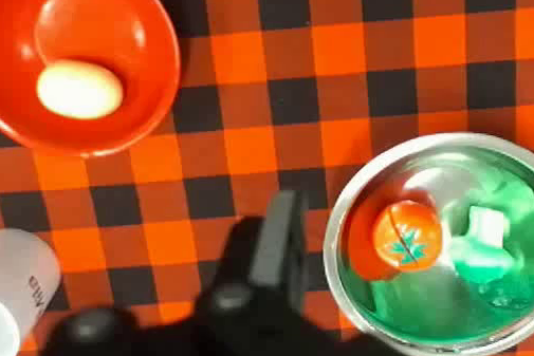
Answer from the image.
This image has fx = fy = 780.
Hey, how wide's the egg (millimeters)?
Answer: roughly 44 mm
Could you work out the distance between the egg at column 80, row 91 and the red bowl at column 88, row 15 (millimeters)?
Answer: roughly 67 mm
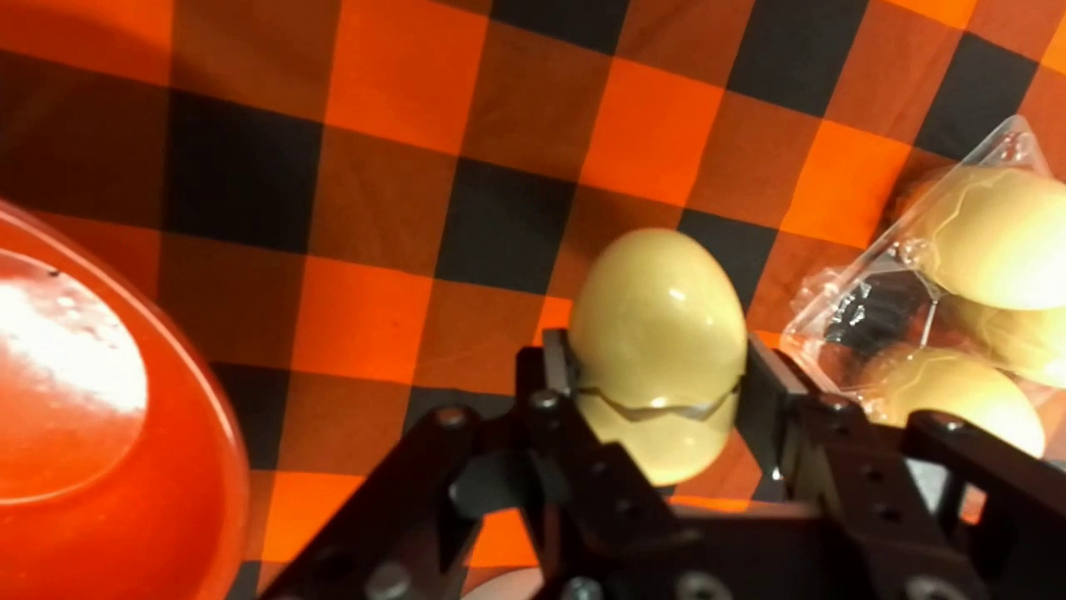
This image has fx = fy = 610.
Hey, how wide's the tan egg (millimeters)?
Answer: roughly 42 mm
